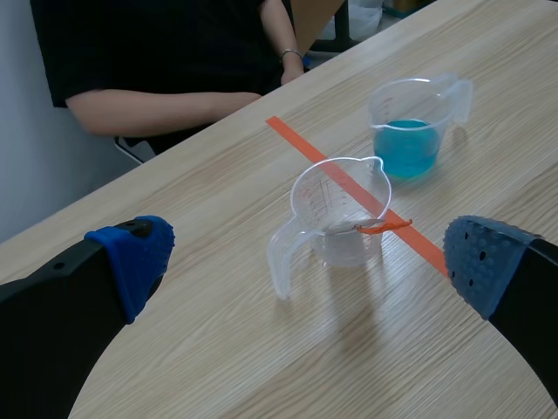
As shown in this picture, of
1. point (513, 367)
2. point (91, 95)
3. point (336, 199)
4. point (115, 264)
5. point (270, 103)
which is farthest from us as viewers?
point (91, 95)

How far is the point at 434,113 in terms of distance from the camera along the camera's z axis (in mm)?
411

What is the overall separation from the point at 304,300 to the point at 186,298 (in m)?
0.135

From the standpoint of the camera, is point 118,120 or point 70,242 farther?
point 118,120

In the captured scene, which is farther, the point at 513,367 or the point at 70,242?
the point at 70,242

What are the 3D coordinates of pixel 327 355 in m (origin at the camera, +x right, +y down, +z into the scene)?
(0.043, 0.130, 0.318)

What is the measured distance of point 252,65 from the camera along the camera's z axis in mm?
753

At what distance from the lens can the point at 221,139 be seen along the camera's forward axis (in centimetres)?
54.9

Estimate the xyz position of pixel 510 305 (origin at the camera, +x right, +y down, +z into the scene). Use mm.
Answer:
(57, 22, 84)

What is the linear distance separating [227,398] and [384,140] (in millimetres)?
316

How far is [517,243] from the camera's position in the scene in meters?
0.080

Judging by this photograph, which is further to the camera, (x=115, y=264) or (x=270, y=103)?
(x=270, y=103)

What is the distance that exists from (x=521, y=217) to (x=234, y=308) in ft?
1.053

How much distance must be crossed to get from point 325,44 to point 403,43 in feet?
4.828

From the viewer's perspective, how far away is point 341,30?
5.941ft

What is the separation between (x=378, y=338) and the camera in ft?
1.044

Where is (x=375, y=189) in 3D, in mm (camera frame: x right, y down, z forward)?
(94, -27, 344)

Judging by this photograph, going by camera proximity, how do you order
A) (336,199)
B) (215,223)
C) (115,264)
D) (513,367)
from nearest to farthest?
(115,264) < (513,367) < (336,199) < (215,223)

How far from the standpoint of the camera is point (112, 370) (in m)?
0.350

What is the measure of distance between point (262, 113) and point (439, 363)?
0.438 meters

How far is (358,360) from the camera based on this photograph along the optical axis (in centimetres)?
31.0

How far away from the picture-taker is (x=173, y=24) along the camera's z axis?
64.5 centimetres

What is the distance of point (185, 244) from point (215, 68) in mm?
446
